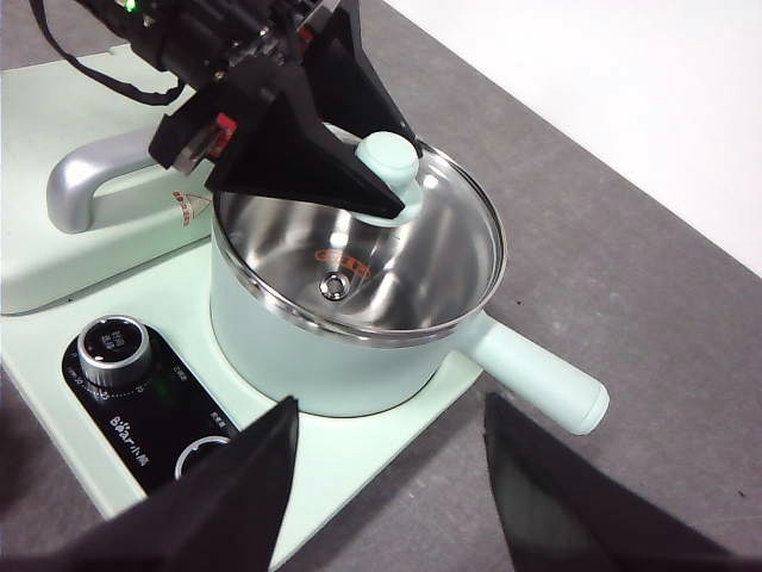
1. Could you tell me how far to the left or right the lid is from the fingers (inches)?
About 1.2 inches left, I think.
2. How far forward is the lid, measured from the fingertips along where the gripper points (inches)?
Roughly 8.2 inches ahead of the tips.
